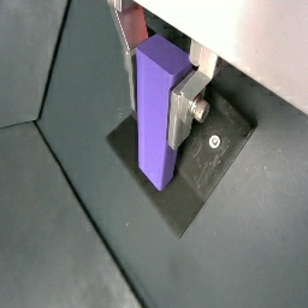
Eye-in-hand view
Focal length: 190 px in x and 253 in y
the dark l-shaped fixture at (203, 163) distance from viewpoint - 20 centimeters
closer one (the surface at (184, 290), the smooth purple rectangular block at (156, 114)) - the smooth purple rectangular block at (156, 114)
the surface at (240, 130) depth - 12 centimeters
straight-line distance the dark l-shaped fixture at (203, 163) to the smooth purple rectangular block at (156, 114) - 8 centimeters
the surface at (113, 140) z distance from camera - 22 centimeters
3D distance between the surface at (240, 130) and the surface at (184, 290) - 18 centimeters
